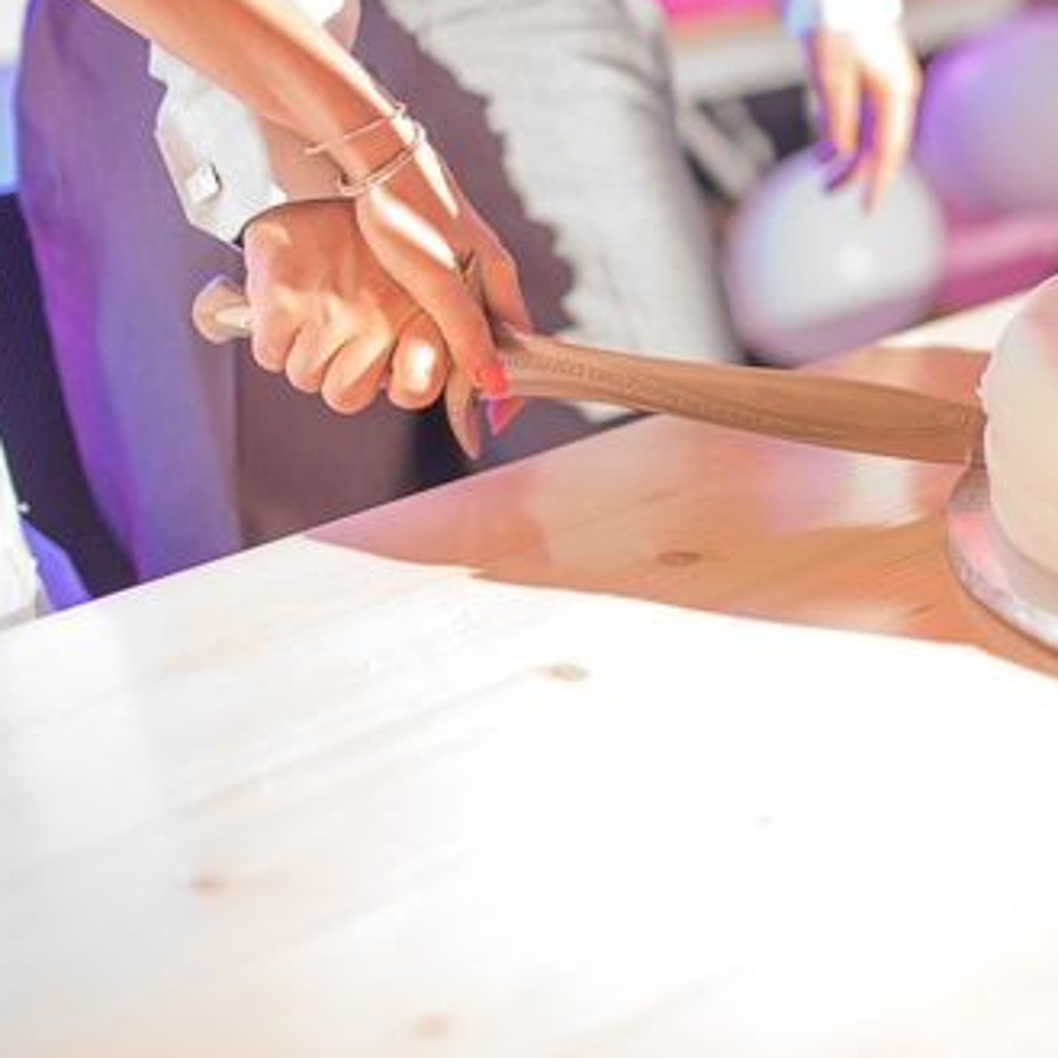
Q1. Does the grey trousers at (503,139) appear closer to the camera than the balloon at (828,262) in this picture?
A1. yes

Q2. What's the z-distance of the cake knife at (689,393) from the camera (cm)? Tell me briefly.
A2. Along the camera's viewing axis, the cake knife at (689,393) is 143.5 centimetres out.

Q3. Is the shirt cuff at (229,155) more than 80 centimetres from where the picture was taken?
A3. yes

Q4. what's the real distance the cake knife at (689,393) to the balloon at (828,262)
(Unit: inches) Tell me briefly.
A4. The Euclidean distance from the cake knife at (689,393) to the balloon at (828,262) measures 50.0 inches.

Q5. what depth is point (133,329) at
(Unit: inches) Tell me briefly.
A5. The depth of point (133,329) is 74.9 inches.

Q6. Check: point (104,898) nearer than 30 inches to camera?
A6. no

